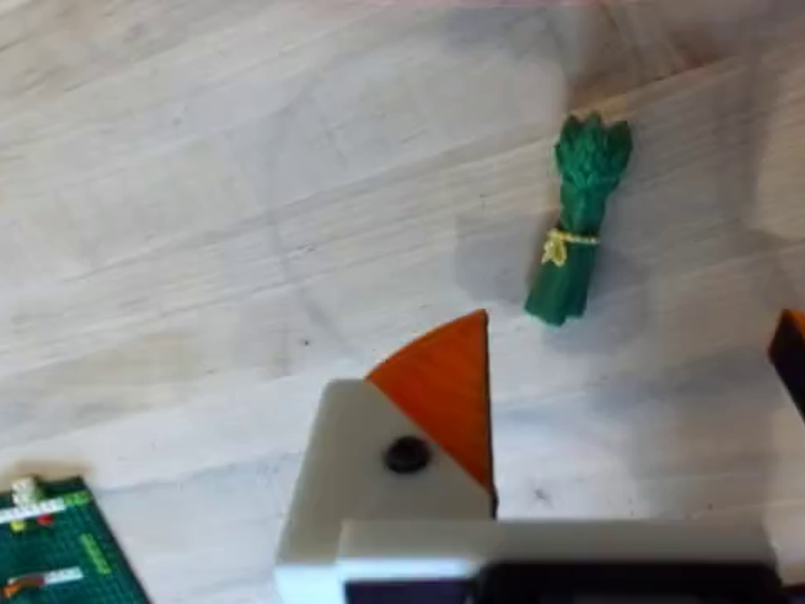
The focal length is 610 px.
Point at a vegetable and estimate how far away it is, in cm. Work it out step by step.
Location: (577, 218)
Edge pixels: (541, 320), (602, 118)
Size in pixels = sqrt((602 - 541)**2 + (320 - 118)**2) = 211 px
Actual size ~ 9.8 cm
Distance = focal length * actual size / size in pixels = 610 * 9.8 / 211 = 28.3 cm
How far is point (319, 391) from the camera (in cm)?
36.3
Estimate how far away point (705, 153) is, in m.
0.287
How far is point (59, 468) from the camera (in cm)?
41.8
